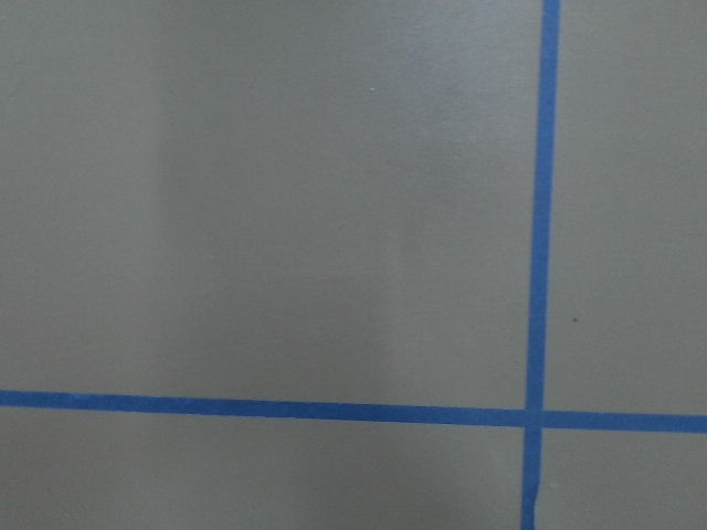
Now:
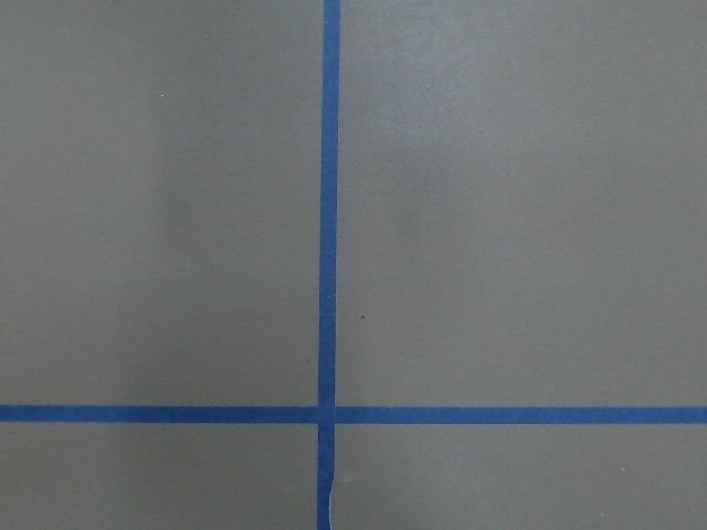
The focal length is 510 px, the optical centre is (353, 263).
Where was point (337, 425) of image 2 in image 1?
[544, 429]
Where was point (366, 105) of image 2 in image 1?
[584, 101]
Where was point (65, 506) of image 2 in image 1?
[265, 496]
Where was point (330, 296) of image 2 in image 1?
[542, 297]
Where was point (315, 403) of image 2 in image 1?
[522, 406]
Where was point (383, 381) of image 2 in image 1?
[594, 387]
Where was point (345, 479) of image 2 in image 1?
[551, 484]
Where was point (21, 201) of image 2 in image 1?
[227, 190]
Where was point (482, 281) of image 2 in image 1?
[701, 287]
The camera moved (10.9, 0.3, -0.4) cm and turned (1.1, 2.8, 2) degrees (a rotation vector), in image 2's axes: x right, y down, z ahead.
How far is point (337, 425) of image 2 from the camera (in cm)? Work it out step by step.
Match in image 1: (544, 429)
Lens distortion: small
With the camera's turn undone = (544, 429) rotated by (-1.1, -2.8, -2) degrees = (523, 431)
Parallax in x = 523 − 337 = 186 px
Pixels from centre = 523 − 353 = 170 px
Depth = (focal length × move right − pixels from centre × move ahead) ÷ parallax = (510 × 10.9 − 170 × (-0.4)) ÷ 186 = (5559 − (-68)) ÷ 186 = 5627 ÷ 186 = 30.3 cm
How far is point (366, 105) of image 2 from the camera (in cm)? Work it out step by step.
Match in image 1: (584, 101)
Lens distortion: small
With the camera's turn undone = (584, 101) rotated by (-1.1, -2.8, -2) degrees = (548, 108)
Parallax in x = 548 − 366 = 182 px
Pixels from centre = 548 − 353 = 195 px
Depth = (focal length × move right − pixels from centre × move ahead) ÷ parallax = (510 × 10.9 − 195 × (-0.4)) ÷ 182 = (5559 − (-78)) ÷ 182 = 5637 ÷ 182 = 31.0 cm
